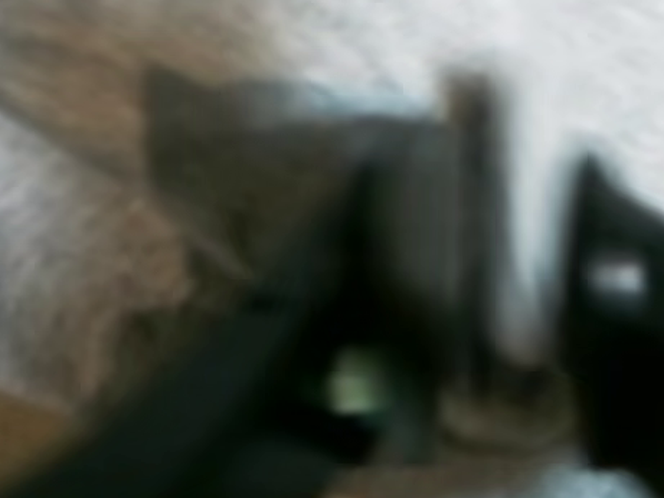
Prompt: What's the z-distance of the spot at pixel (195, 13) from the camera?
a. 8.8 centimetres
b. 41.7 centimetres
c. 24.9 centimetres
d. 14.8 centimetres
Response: d

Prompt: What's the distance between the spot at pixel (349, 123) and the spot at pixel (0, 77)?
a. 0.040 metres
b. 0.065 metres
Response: b

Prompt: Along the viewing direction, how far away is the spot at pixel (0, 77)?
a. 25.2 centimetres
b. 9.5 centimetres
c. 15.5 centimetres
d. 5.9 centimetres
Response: c

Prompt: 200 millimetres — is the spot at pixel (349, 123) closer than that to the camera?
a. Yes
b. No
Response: a

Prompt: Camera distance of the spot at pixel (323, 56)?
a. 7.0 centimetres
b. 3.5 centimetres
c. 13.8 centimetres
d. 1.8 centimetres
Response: c

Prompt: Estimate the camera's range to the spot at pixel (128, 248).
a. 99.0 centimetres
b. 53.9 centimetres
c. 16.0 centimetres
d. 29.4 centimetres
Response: c

